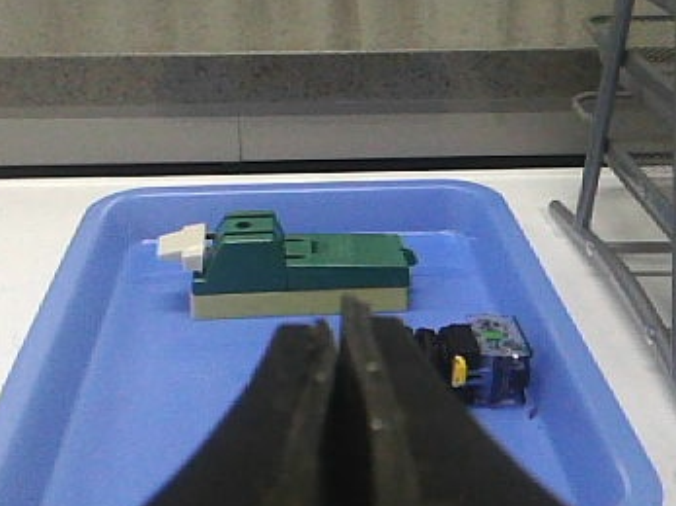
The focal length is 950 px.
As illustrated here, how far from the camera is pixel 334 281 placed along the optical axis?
52.8 cm

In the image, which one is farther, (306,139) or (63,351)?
(306,139)

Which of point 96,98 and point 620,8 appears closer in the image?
point 620,8

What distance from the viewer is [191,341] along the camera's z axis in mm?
515

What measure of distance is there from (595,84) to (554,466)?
14.87 inches

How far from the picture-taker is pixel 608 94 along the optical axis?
547mm

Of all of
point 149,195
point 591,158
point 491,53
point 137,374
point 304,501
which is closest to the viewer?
point 304,501

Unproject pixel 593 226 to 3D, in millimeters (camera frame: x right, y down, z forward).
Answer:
(167, -17, 627)

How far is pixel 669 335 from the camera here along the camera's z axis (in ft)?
1.569

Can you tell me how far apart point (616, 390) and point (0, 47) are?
1.661 ft

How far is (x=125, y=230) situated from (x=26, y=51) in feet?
0.621

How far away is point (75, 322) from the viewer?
49.5cm

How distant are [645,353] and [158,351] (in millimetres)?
253

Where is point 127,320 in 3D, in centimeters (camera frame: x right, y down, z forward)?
(-11.6, 3.7, 53.5)

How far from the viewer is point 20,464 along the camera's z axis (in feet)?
1.306

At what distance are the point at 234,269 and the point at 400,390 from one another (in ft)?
1.404

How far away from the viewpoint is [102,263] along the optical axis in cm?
56.3

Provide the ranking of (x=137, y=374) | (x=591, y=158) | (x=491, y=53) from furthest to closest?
1. (x=491, y=53)
2. (x=591, y=158)
3. (x=137, y=374)

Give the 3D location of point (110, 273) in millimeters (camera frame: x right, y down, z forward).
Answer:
(-135, 12, 568)

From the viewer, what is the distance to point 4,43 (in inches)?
28.26

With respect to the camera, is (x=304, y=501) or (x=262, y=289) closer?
(x=304, y=501)

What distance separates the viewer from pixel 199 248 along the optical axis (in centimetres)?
52.2

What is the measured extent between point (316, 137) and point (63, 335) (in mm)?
309
